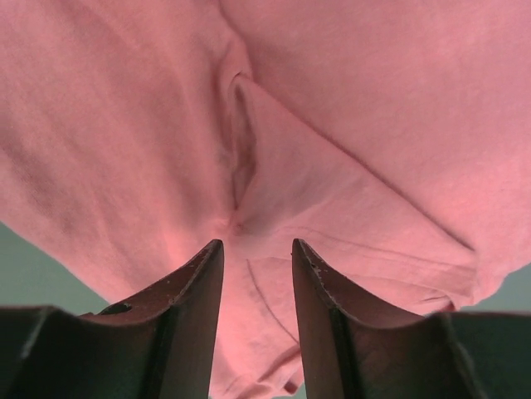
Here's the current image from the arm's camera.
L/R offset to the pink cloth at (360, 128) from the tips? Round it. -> right: 5cm
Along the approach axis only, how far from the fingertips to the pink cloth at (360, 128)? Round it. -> 5cm
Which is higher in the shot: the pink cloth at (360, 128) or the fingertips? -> the pink cloth at (360, 128)
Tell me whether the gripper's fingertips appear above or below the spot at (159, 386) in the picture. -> above
